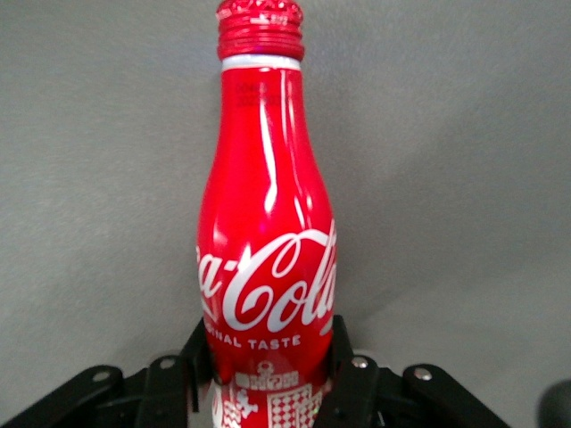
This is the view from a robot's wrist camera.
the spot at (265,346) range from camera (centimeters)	10.9
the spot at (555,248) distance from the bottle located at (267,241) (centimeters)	16.2
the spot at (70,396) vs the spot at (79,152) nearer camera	spot at (70,396)
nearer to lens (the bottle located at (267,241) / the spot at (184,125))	bottle located at (267,241)
